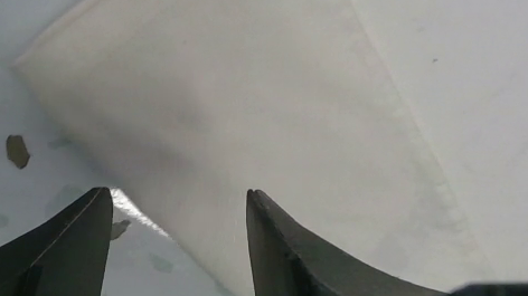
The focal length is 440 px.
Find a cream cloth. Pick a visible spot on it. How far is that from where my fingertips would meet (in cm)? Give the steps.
Where the fingertips would meet: pixel (177, 199), depth: about 14.8 cm
Cream cloth: pixel (218, 73), depth: about 18.4 cm
Ahead = object depth - fingertip depth = 18.4 - 14.8 = 3.6 cm
Right of the fingertips: about 1.5 cm
Down from the fingertips: about -4.7 cm
Distance = sqrt(ahead^2 + right^2 + down^2) = sqrt(3.6^2 + 1.5^2 + (-4.7)^2) = 6.1 cm
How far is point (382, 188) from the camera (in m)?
0.224
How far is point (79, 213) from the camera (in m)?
0.115
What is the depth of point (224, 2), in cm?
17.7
